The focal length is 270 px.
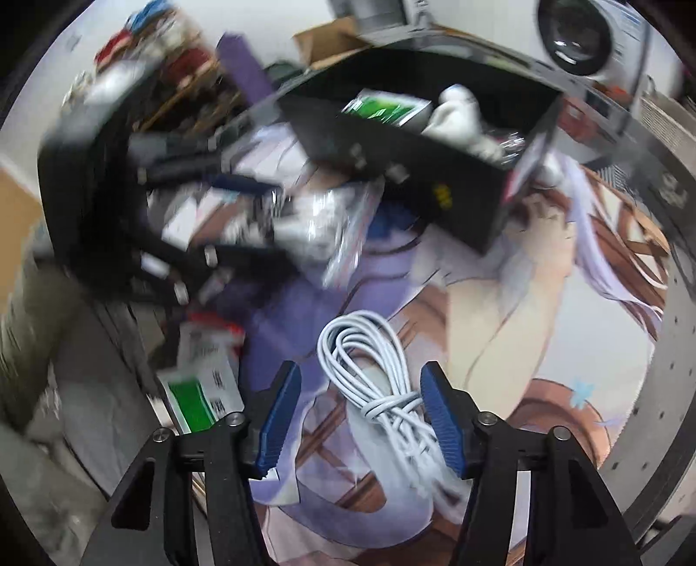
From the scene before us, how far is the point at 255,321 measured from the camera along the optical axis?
0.531 feet

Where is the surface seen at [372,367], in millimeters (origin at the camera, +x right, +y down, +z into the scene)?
(5, 34, 136)

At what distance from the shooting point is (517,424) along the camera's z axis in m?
0.108

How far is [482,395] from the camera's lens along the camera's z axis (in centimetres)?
11.8

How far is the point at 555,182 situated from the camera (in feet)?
0.472

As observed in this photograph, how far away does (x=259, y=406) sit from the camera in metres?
0.083

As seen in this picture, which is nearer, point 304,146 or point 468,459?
point 468,459

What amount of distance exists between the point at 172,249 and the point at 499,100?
0.233 meters

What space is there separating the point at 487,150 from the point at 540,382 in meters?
0.144

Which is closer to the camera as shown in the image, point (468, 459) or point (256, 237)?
point (468, 459)

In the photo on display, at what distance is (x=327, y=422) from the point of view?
131 millimetres

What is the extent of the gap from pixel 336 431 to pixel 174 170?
0.188 m

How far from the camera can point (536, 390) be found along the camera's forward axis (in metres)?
0.111

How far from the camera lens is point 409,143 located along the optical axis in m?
0.107

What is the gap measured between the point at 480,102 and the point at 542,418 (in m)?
0.212

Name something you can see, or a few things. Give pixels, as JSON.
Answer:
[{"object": "coiled white cable", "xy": [383, 383]}, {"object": "round glass table", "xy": [665, 347]}]

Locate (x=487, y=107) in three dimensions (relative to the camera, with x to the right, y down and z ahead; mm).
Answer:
(94, -145, 144)

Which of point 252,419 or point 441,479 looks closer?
point 252,419
